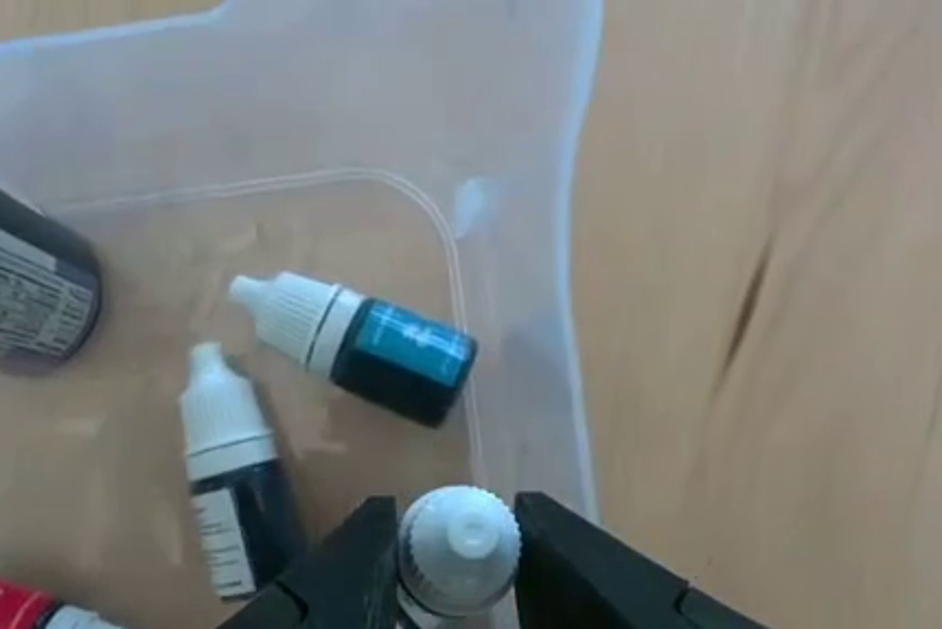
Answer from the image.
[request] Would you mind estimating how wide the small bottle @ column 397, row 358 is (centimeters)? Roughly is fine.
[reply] 2 cm.
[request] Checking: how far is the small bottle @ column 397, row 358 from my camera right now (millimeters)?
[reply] 137 mm.
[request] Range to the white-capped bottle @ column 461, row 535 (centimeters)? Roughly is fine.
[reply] 9 cm.
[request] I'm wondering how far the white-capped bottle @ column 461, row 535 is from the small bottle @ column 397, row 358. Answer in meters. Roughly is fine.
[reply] 0.05 m.
